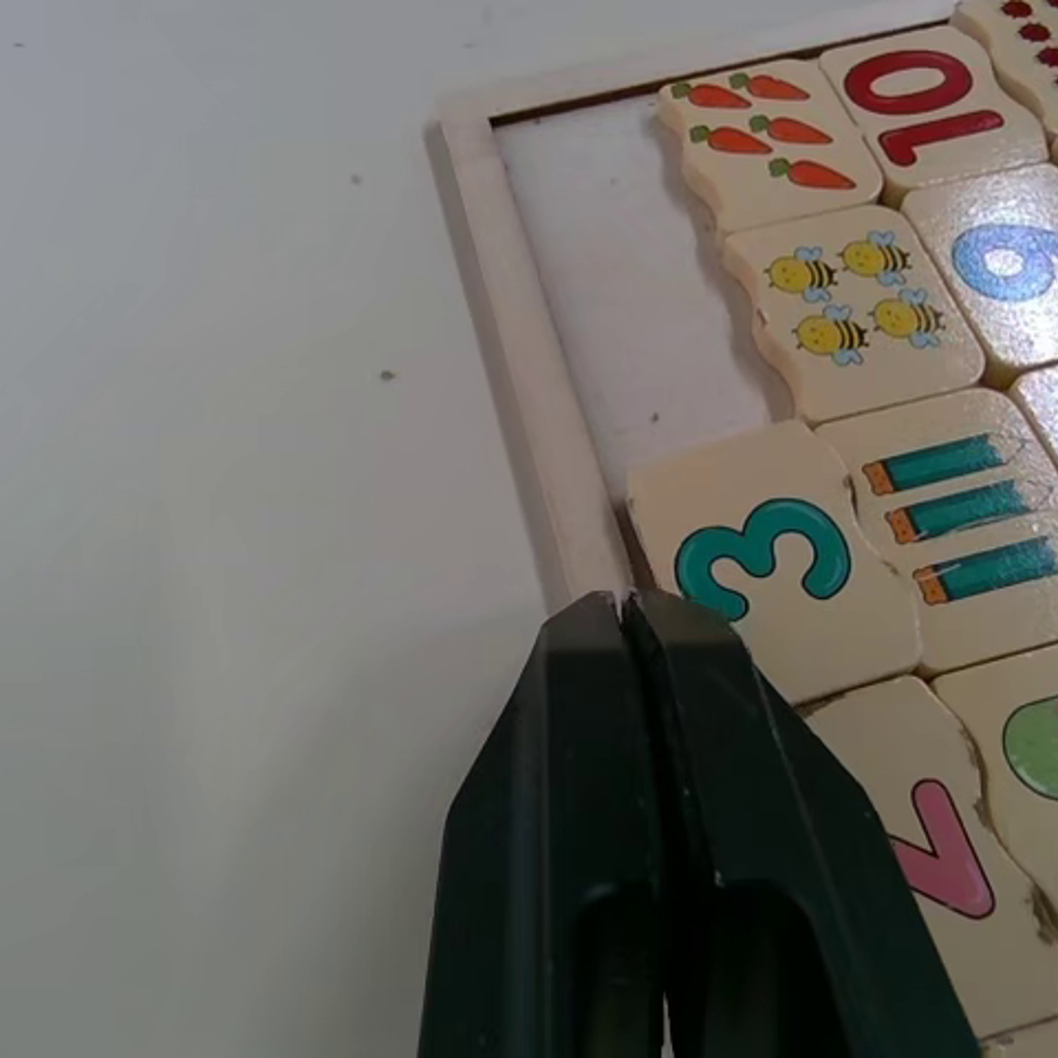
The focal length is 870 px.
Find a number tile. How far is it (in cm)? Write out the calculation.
Location: (748, 527)
Edges: (708, 448), (842, 689)
Size in pixels = √((842 − 708)² + (689 − 448)²) = 276 px
Actual size ≈ 3.5 cm
Depth = focal length × actual size / size in pixels = 870 × 3.5 / 276 = 11.0 cm
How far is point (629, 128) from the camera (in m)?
0.149
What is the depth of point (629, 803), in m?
0.065
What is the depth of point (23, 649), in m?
0.111
